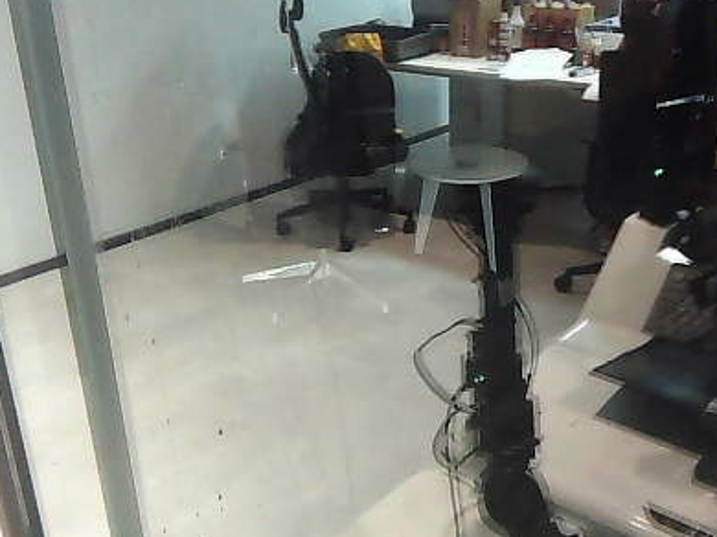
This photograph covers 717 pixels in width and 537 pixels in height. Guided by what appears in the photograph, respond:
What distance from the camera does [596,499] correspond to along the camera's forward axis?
1.04 m

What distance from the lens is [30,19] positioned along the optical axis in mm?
645

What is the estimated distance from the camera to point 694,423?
1114mm

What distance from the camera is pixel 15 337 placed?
71.3 centimetres

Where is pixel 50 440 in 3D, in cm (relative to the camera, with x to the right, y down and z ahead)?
(-27.4, 15.3, 76.9)

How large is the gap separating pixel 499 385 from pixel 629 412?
216mm

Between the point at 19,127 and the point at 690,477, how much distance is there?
87.4 centimetres

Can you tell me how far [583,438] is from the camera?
1147 mm

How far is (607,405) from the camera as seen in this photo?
120.7 centimetres

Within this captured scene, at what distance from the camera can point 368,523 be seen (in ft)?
3.49

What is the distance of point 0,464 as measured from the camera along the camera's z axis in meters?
0.72

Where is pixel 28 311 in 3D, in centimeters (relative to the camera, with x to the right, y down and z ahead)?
(-27.5, 3.6, 71.8)

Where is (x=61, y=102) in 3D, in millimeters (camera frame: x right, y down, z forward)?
(-235, -132, 677)

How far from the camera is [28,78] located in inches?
25.97

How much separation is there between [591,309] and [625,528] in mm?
535
